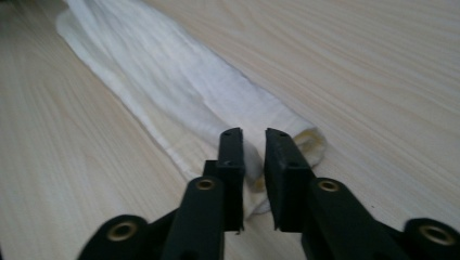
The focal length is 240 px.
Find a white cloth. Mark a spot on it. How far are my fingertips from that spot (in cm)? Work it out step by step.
Where the fingertips would meet: at (248, 143), depth: about 11.2 cm
White cloth: at (187, 94), depth: about 17.5 cm
Ahead = object depth - fingertip depth = 17.5 - 11.2 = 6.3 cm
Right of the fingertips: about -4.0 cm
Down from the fingertips: about -3.3 cm
Straight-line distance = sqrt(ahead^2 + right^2 + down^2) = sqrt(6.3^2 + (-4.0)^2 + (-3.3)^2) = 8.2 cm
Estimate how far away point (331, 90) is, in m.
0.176
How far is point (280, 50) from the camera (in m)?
0.203
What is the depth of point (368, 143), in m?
0.152
